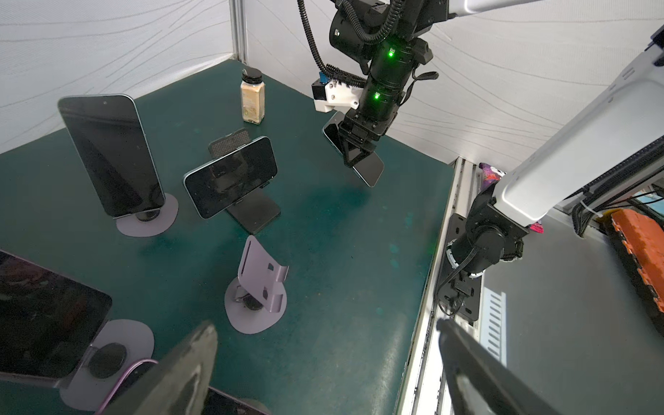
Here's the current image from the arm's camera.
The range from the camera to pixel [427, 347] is 37.1 cm.
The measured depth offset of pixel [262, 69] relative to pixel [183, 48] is 17.0 cm.
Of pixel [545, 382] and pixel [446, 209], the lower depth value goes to pixel [545, 382].
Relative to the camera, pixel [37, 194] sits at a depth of 37.1 cm.
